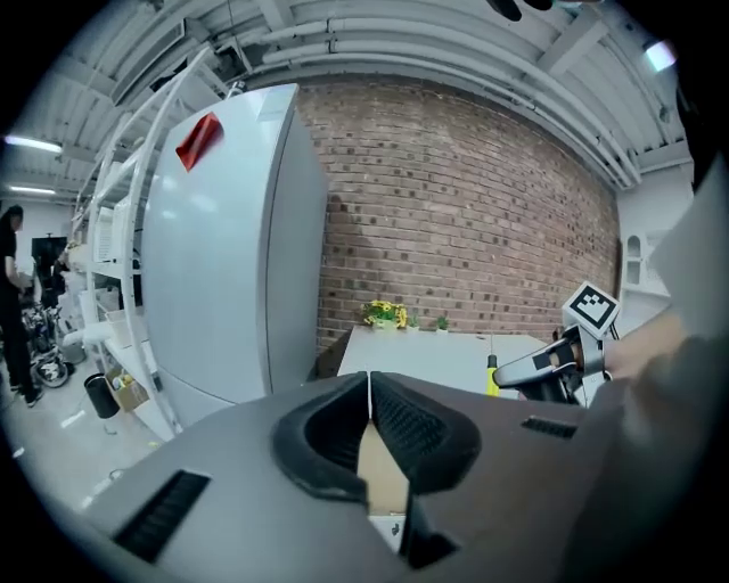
### What is the distance between the camera and pixel x=494, y=288? I need it in inches. Number only.
36

### what is distance of pixel x=311, y=197 to the camera
I need it in inches. Number only.
23

### Between pixel x=473, y=235 and pixel x=494, y=288, how far is it? I need it in inches. Number only.
14

### Check if pixel x=293, y=292 is closer to camera than pixel x=283, y=311.
No

### distance from pixel x=293, y=292 to pixel x=269, y=274? I need it in inches. Number only.
6

### I need to know which is nearer the camera, pixel x=269, y=274 or pixel x=473, y=235.
pixel x=269, y=274

